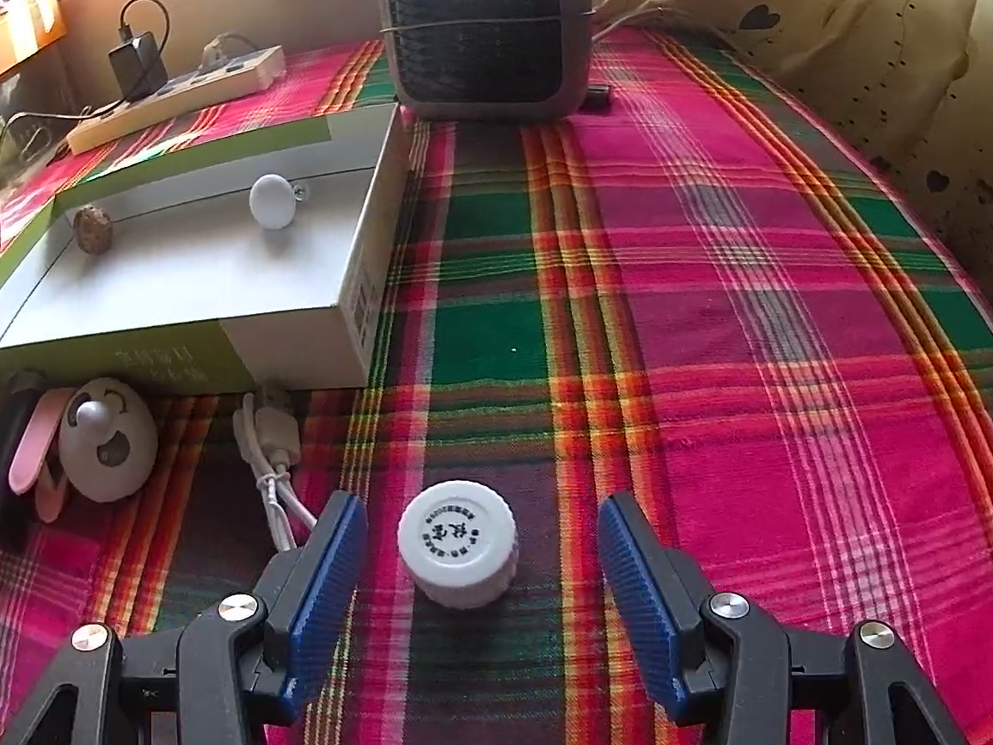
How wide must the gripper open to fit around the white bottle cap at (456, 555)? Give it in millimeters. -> 27 millimeters
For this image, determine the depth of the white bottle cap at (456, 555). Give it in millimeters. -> 111 millimeters
